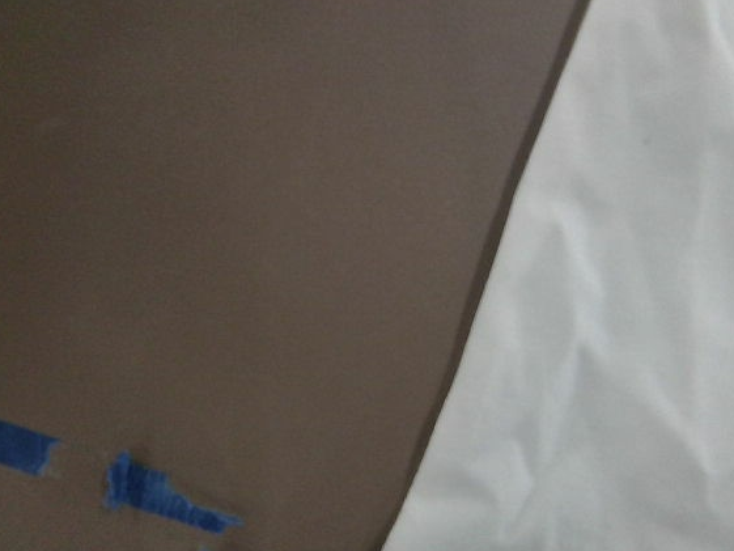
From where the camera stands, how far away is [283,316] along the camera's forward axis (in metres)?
0.15

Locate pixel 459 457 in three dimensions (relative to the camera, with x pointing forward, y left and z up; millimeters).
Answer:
(151, -23, -45)

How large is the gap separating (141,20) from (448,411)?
0.400 feet

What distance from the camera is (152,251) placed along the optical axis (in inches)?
5.83

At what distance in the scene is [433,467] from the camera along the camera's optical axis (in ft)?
0.50

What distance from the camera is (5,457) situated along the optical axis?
0.15 m

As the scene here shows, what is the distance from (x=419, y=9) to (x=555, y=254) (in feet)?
0.23

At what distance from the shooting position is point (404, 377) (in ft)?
0.49

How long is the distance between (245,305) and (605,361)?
0.09 m

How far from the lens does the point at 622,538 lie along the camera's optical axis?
15.3cm

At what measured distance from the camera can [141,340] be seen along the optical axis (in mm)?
148

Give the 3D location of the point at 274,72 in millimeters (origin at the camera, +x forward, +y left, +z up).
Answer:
(149, 23, 50)

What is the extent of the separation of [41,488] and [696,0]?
20.2 cm

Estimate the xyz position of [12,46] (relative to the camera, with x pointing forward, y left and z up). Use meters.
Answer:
(0.146, 0.086, 0.056)

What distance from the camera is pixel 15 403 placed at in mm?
148

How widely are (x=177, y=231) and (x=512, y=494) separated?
0.344ft

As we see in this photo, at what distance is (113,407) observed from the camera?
0.15 meters

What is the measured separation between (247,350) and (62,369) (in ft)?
0.15
